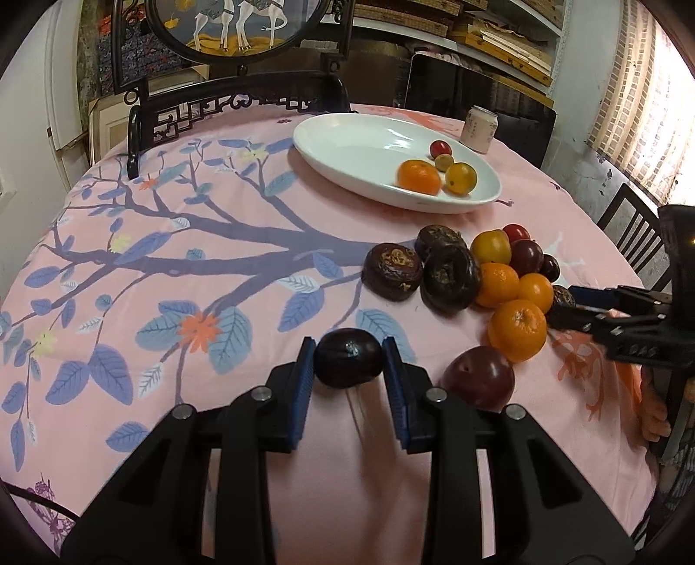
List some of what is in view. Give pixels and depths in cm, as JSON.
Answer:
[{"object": "pale drink can", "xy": [479, 128], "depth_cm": 41.2}, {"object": "dark carved chair", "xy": [234, 104], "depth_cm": 34.2}, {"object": "dark purple plum", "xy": [348, 364], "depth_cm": 10.7}, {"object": "white oval plate", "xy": [347, 147], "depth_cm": 31.9}, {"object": "yellow fruit", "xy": [461, 178], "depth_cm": 26.5}]

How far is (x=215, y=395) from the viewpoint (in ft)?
0.374

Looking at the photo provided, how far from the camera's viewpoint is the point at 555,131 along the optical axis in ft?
3.487

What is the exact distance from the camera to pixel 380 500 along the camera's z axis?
90 mm

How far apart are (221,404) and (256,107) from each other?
452 mm

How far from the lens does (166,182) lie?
24.0cm

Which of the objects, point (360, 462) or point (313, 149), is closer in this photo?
point (360, 462)

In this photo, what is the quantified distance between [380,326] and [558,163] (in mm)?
1741

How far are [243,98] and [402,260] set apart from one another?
0.389 m

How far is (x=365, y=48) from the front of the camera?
2.865 feet

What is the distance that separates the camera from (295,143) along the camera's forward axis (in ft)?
0.792

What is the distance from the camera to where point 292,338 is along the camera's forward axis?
144 mm

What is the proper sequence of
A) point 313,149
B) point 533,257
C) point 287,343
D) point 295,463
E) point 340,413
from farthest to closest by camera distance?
point 313,149
point 533,257
point 287,343
point 340,413
point 295,463

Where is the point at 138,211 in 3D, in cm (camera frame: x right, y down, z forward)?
(-21.1, -6.5, 20.3)

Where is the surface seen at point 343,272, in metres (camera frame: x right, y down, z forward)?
(-0.003, -0.002, 0.182)

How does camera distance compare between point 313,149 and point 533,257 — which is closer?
point 533,257

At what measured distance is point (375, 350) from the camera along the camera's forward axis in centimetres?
11.2

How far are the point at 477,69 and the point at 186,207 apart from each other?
156.0 cm
